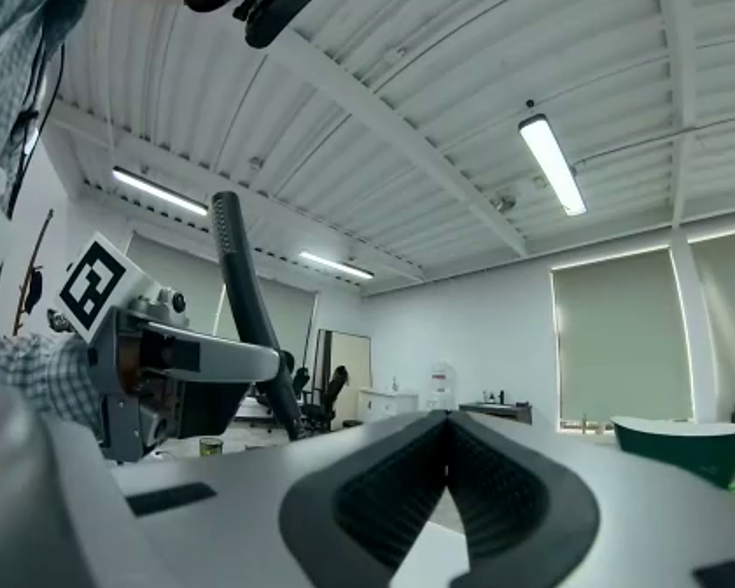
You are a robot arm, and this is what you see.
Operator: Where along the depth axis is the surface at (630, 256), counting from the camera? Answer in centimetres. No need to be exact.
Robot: 215 centimetres.
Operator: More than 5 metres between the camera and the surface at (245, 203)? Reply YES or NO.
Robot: NO.
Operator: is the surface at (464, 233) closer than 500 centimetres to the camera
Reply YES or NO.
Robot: YES.
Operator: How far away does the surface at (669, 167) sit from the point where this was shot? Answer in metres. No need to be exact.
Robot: 1.21 metres.
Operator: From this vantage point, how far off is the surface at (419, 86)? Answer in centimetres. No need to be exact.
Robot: 147 centimetres.
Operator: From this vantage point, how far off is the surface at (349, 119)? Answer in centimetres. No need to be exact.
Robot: 185 centimetres.
